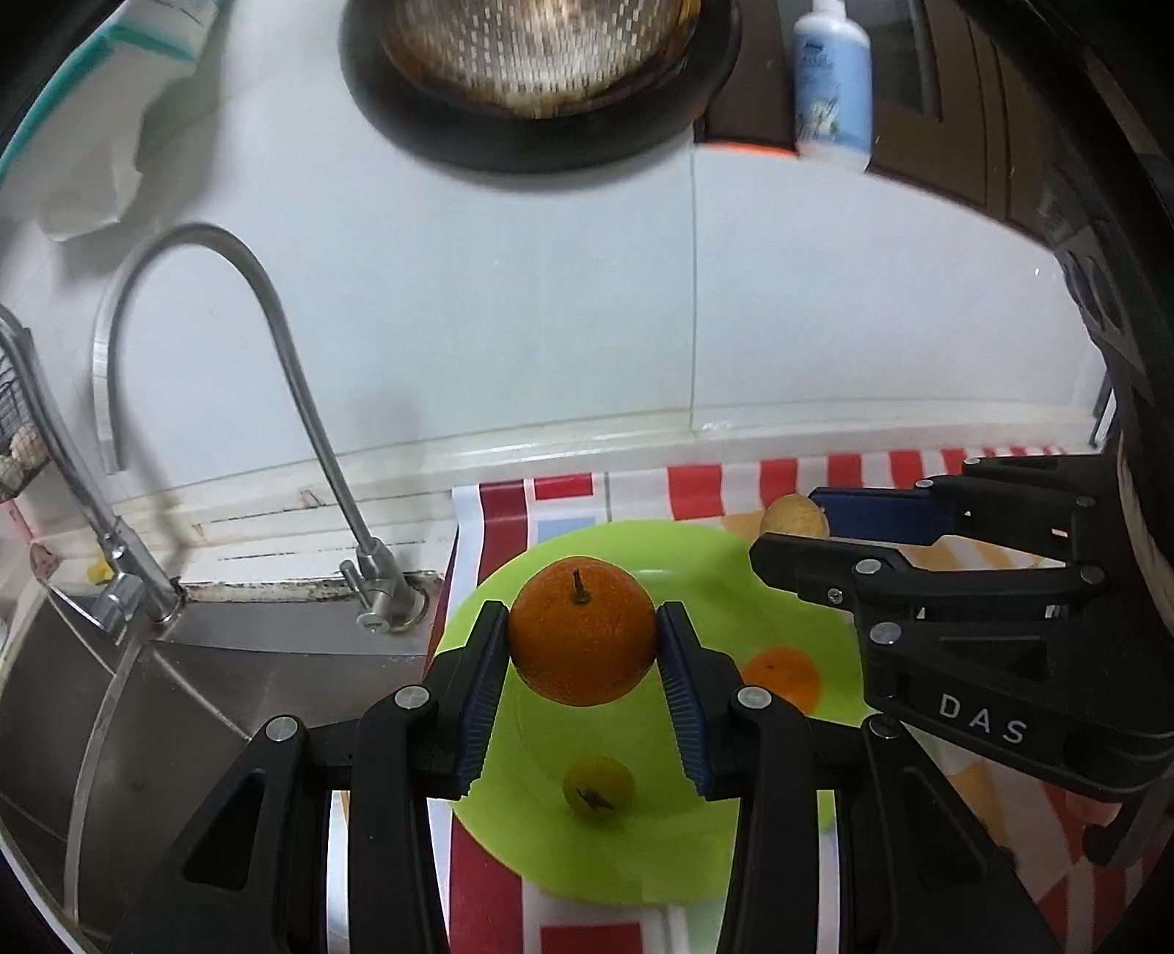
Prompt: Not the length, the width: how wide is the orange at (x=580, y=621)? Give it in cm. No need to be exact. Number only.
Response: 3

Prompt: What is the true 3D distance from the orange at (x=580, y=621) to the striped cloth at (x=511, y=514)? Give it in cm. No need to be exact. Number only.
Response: 23

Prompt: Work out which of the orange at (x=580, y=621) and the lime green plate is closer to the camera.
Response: orange

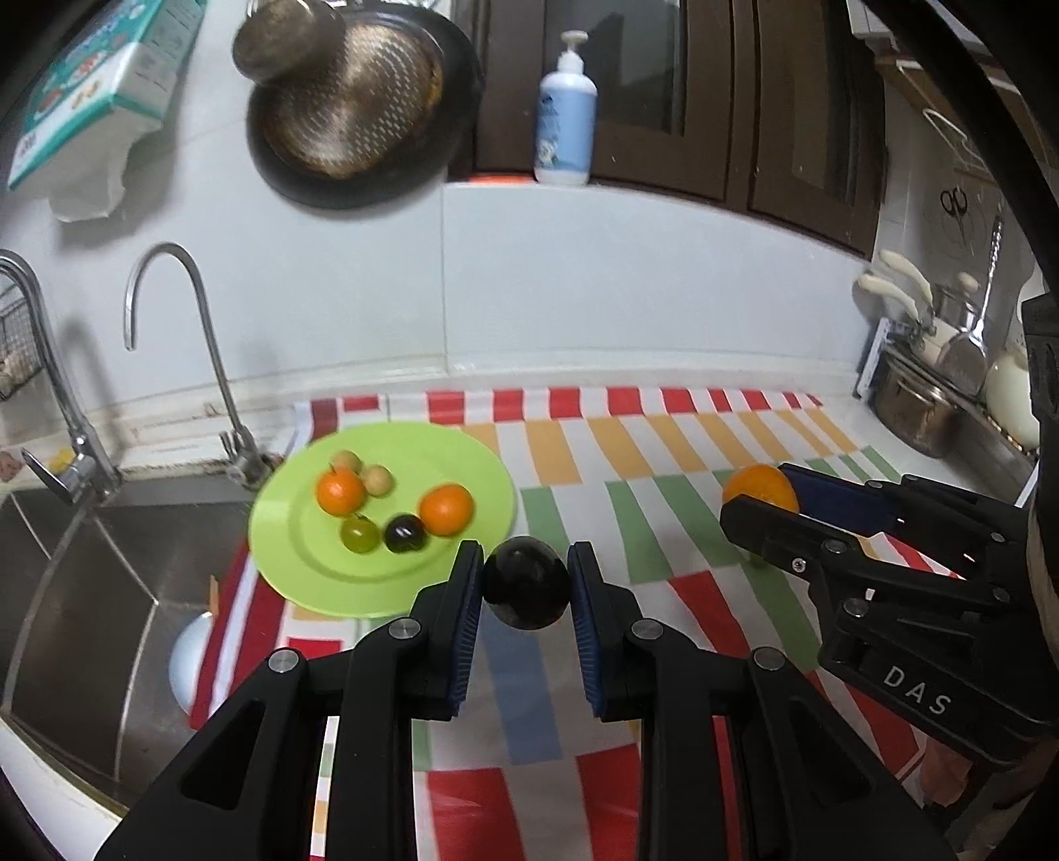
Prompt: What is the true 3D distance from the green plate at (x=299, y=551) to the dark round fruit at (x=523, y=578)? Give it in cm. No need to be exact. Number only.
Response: 24

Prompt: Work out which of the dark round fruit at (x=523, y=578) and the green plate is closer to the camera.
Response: dark round fruit

